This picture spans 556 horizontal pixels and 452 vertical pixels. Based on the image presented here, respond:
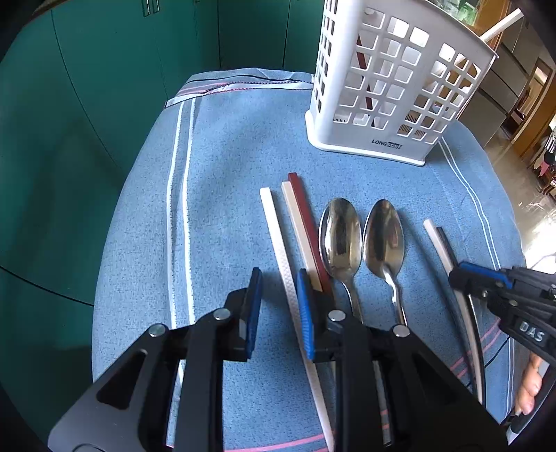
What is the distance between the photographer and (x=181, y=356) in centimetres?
6.4

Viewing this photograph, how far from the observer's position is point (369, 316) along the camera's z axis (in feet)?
0.400

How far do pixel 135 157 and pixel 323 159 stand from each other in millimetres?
613

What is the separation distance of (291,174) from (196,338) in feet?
0.445

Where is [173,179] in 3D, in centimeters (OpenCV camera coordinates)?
(-8.4, -3.3, 15.5)

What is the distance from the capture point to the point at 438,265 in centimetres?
14.2

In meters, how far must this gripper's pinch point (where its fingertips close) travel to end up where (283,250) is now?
0.018

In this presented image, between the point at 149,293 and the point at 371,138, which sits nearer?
the point at 149,293

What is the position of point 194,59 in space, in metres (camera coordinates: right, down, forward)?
(-0.398, -0.767, 0.745)

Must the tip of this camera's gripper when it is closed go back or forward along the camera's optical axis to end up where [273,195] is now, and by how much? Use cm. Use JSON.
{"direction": "forward", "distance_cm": 2.7}

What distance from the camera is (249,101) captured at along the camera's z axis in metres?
0.205

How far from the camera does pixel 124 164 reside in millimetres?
488

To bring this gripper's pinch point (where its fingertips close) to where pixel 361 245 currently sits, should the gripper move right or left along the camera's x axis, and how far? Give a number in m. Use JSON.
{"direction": "right", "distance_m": 0.056}

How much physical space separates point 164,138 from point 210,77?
0.439 ft

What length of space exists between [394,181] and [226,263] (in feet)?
0.535

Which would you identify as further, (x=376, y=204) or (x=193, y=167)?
(x=193, y=167)

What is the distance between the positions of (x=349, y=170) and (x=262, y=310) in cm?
13.4

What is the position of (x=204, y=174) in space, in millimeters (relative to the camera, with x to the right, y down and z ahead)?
(-58, -37, 160)

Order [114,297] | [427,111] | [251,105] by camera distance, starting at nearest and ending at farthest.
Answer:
[114,297], [427,111], [251,105]

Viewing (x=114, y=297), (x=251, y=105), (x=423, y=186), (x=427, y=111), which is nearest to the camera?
(x=114, y=297)

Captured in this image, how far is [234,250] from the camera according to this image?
0.445 feet

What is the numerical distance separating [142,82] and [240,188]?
0.636m

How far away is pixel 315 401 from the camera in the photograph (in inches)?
3.65

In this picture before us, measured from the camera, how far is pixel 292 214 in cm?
15.1

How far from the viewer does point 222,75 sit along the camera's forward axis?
23.9 centimetres

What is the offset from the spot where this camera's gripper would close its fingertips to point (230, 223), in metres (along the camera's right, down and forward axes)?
(-0.032, -0.033, 0.014)
